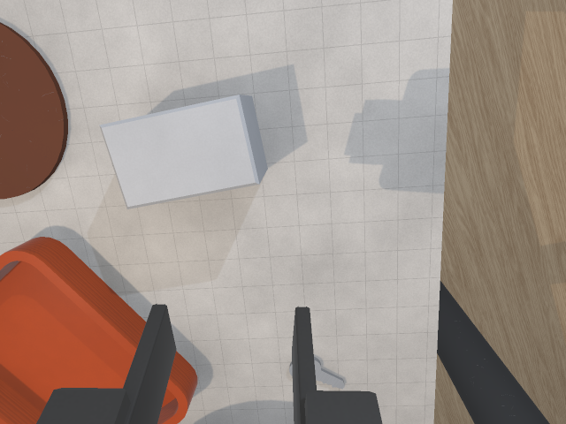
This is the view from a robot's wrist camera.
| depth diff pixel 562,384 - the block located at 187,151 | 33.4 inches |
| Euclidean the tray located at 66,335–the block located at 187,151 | 6.6 inches |
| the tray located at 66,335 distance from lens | 9.5 inches |
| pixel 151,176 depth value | 6.6 inches |
